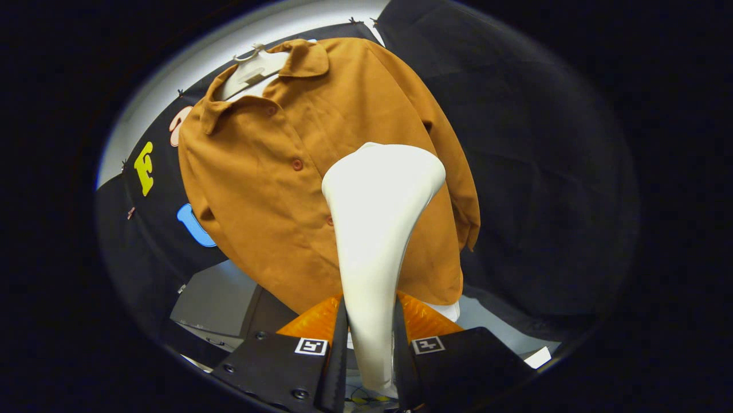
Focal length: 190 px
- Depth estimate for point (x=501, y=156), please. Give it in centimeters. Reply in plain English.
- The depth of point (x=501, y=156) is 52.5 cm.
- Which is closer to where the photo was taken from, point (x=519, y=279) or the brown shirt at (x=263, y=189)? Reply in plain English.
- In the comparison between point (x=519, y=279) and the brown shirt at (x=263, y=189), the closer to the camera is the brown shirt at (x=263, y=189).
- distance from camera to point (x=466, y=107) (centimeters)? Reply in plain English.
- The z-distance from the camera to point (x=466, y=107) is 53.4 cm.
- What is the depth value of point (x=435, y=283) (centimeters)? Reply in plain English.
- The camera sees point (x=435, y=283) at a depth of 31.2 cm.
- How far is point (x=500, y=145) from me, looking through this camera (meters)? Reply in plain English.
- The estimated depth of point (x=500, y=145) from the camera is 0.505 m.
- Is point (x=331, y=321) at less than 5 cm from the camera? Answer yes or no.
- No.
